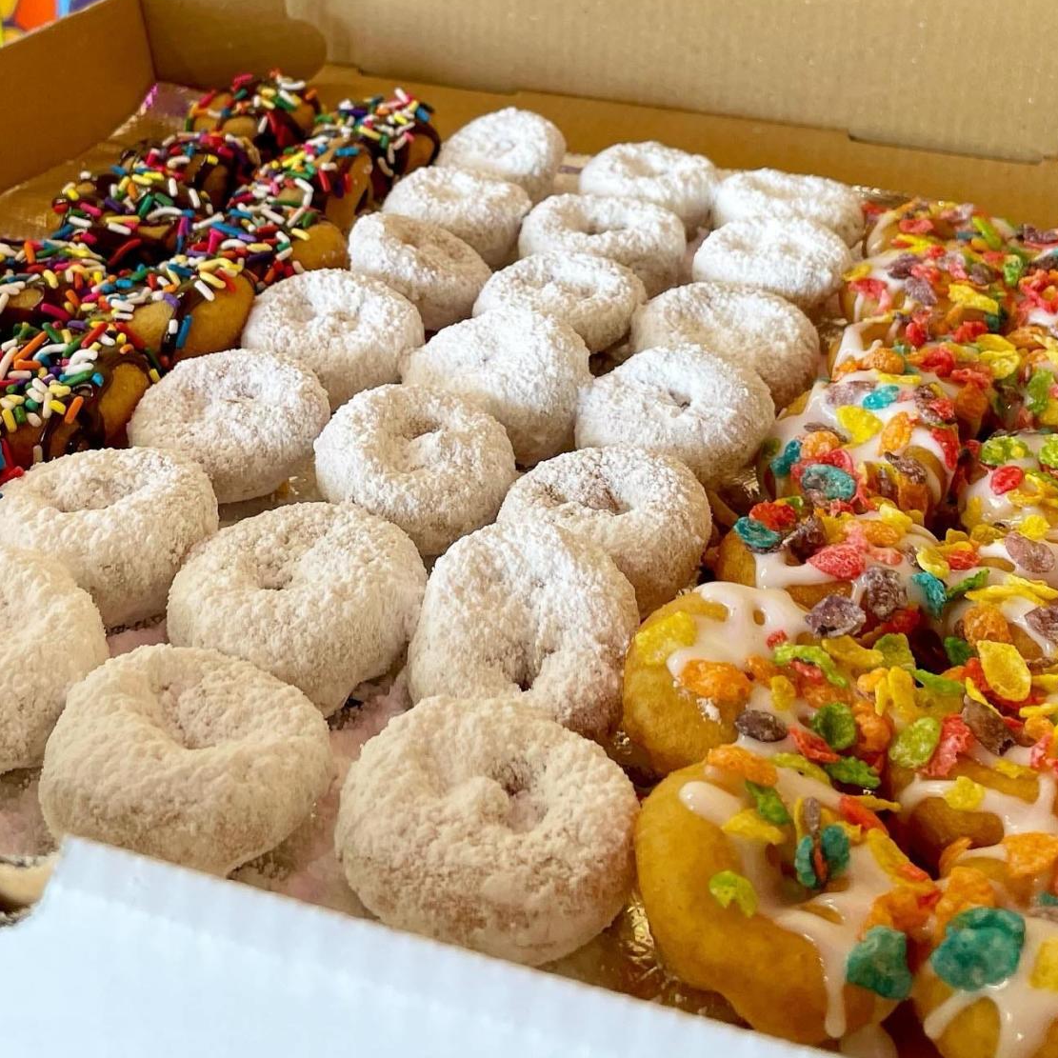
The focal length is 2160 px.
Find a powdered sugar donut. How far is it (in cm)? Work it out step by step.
Pixel: (187, 758)
Opposite edges: (48, 758), (331, 762)
Size in the image = √((331 − 48)² + (762 − 758)²) = 283 px
Physical size ≈ 4.9 cm
Depth = focal length × physical size / size in the image = 2160 × 4.9 / 283 = 37.4 cm
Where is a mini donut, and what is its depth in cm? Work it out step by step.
Pixel: (488, 828)
Opposite edges: (343, 787), (629, 872)
Size in the image = √((629 − 343)² + (872 − 787)²) = 298 px
Physical size ≈ 5.1 cm
Depth = focal length × physical size / size in the image = 2160 × 5.1 / 298 = 37.0 cm
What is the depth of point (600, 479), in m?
0.462
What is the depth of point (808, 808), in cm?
36.9
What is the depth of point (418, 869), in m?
0.361
